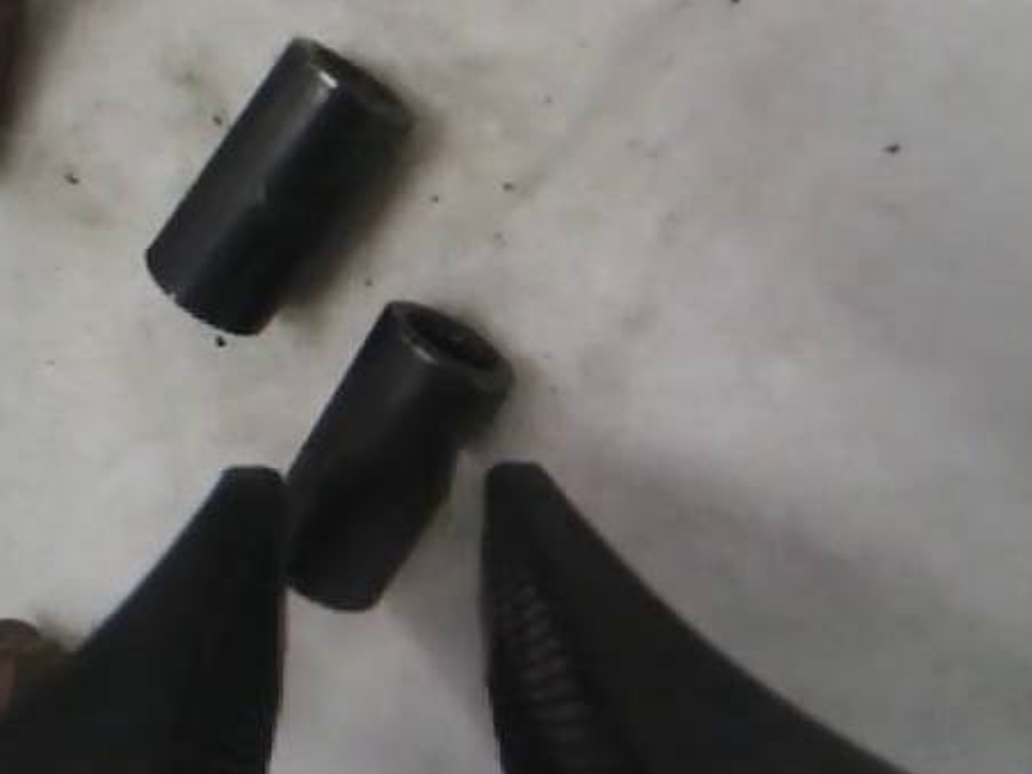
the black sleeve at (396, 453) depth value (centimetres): 12.3
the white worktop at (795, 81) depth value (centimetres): 12.4
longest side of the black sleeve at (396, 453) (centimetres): 3.7
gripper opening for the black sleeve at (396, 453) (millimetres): 17
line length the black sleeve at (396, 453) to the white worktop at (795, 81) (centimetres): 6.0
